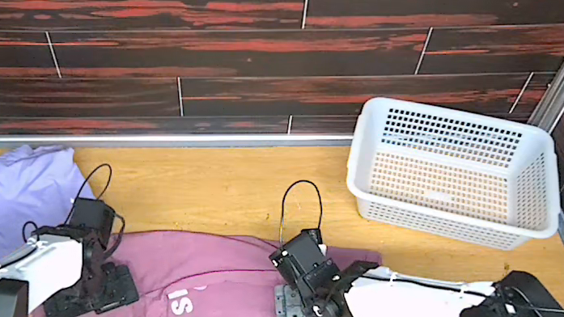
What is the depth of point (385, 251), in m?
1.055
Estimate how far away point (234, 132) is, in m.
1.278
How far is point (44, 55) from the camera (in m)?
1.086
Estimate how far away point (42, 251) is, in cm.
65.9
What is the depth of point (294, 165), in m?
1.204
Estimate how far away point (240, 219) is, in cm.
111.8
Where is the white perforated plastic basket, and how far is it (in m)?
(468, 177), 1.159 m
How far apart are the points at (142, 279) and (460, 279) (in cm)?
54.8
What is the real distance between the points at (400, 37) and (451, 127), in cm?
21.0
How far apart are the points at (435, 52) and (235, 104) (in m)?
0.385
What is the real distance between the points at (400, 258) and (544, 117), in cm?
44.3
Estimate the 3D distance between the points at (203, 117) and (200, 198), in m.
0.179
